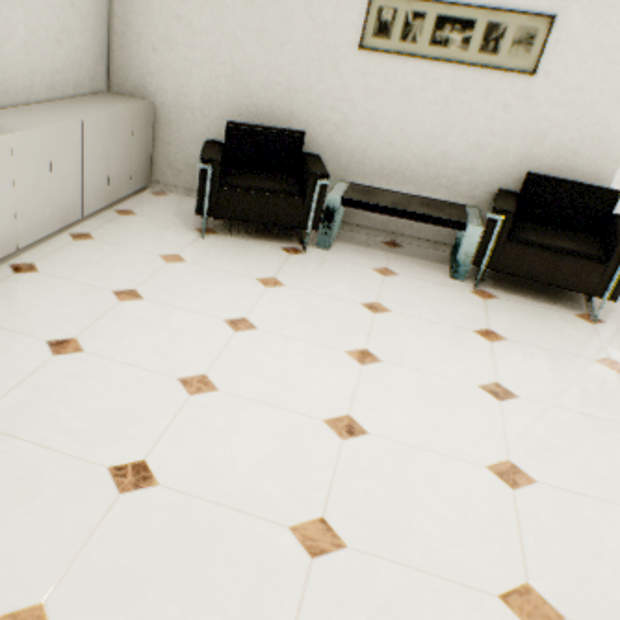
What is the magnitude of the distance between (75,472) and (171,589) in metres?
0.66

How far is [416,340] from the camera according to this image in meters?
3.85

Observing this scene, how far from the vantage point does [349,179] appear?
18.3 ft

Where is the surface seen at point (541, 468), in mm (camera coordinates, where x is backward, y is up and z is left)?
(-2862, -742, -1038)

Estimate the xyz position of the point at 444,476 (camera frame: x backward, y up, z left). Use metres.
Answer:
(-2.66, -0.74, -0.57)

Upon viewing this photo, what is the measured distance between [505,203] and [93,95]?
359 centimetres

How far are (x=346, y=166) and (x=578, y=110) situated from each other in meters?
1.78

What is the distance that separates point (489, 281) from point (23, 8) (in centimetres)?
405

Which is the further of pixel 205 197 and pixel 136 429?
pixel 205 197

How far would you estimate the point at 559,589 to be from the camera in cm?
220

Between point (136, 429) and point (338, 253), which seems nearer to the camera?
point (136, 429)

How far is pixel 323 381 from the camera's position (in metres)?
3.18

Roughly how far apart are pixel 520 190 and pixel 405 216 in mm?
989

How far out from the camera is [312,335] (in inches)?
143

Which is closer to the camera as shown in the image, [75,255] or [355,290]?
[75,255]

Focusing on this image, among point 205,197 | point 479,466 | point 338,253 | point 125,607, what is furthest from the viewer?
point 338,253

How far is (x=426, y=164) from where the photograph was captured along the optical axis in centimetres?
542

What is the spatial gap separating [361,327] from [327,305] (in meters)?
0.33

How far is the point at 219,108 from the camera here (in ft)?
18.1

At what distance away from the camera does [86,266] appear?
12.9 ft

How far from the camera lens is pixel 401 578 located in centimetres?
207

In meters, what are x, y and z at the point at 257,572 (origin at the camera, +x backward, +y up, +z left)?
(-1.94, -0.90, 0.18)

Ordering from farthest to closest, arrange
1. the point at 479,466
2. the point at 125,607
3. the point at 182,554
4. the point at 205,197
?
the point at 205,197
the point at 479,466
the point at 182,554
the point at 125,607
